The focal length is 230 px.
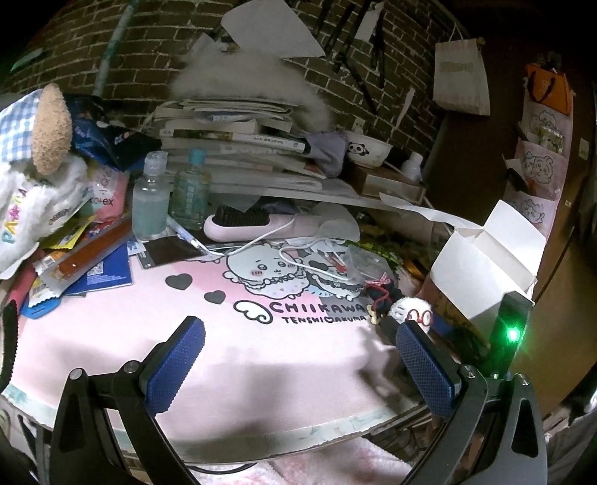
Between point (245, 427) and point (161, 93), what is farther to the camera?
point (161, 93)

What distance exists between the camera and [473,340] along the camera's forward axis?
0.652 feet

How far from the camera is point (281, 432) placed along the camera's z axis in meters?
0.13

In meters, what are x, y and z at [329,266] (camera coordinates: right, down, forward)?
(0.047, 0.017, 0.344)

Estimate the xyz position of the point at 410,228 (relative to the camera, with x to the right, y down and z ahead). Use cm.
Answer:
(26.2, -6.1, 49.2)

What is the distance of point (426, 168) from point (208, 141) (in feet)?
2.72

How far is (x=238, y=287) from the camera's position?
0.24m

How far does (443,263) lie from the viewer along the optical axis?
24.4 centimetres

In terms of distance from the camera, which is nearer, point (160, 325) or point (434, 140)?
point (160, 325)

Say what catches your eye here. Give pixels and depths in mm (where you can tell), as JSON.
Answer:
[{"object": "green light", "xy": [510, 335]}, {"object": "clear plastic bag", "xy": [363, 261]}, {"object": "plush bear", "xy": [37, 157]}, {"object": "pink hair brush", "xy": [254, 224], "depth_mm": 311}, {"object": "white box", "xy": [484, 268], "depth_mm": 200}]

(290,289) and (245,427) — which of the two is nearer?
(245,427)

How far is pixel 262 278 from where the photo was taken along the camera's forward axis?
26.6 cm

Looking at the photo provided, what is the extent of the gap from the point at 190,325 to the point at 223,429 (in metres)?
0.09

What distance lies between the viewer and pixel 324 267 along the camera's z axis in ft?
1.10

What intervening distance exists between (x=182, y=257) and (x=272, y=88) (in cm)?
37.7

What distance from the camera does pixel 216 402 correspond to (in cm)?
13.0

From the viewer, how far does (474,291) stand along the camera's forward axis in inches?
7.97

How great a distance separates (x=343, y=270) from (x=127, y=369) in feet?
1.03
